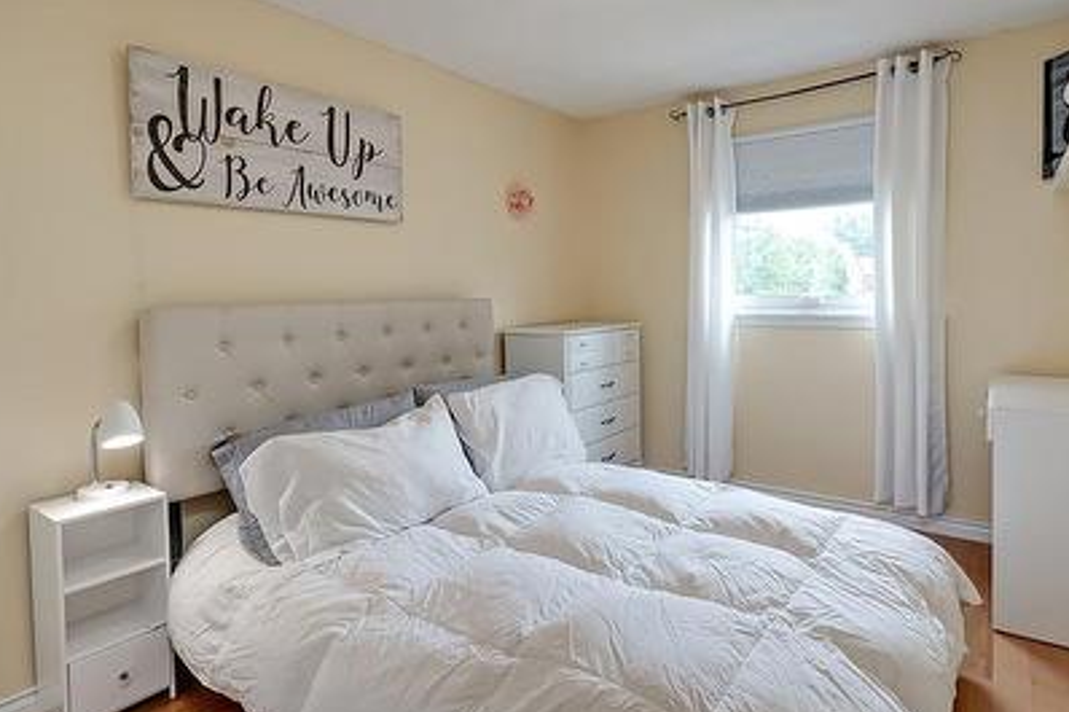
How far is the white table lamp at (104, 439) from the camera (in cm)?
182.5
